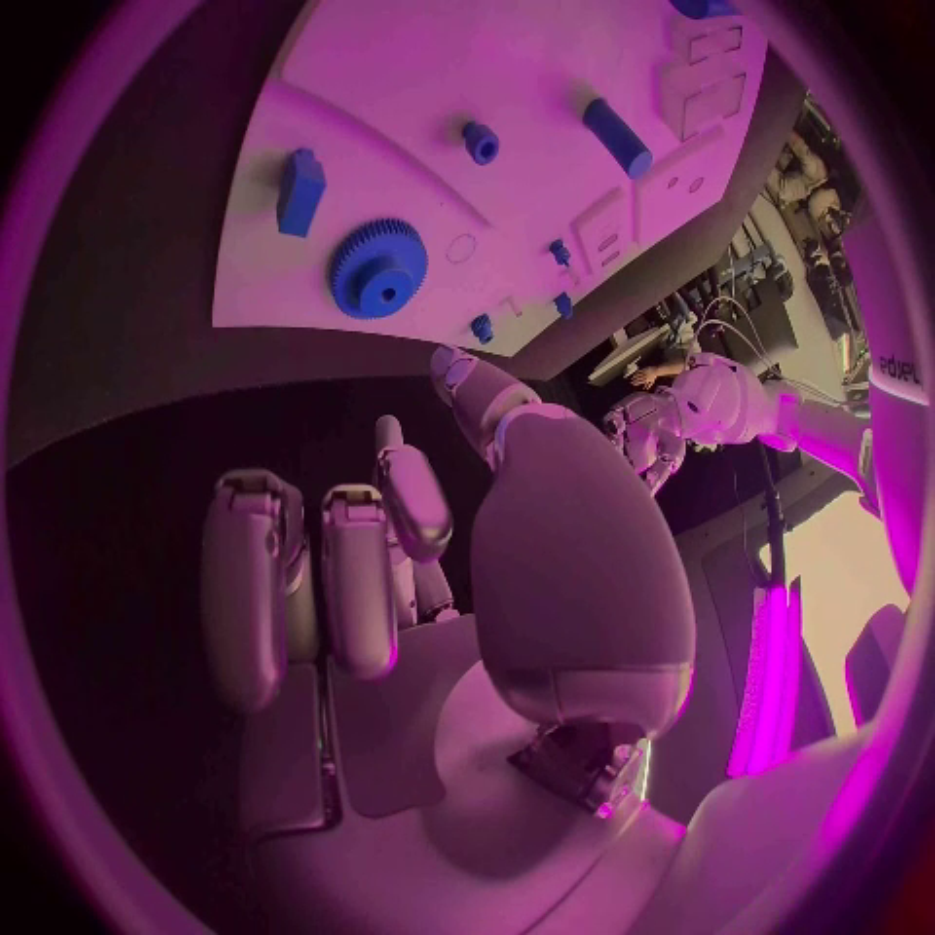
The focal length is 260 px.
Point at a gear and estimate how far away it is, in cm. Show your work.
Position in the image: (380, 269)
Opposite edges: (376, 221), (376, 318)
Span in pixels = 318 − 221 = 97 px
Real span ≈ 4.9 cm
Distance from the camera = focal length × real span ÷ span in pixels = 260 × 4.9 ÷ 97 = 13.1 cm
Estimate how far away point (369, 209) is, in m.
0.106
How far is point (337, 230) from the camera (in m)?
0.108
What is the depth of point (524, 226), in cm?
16.7
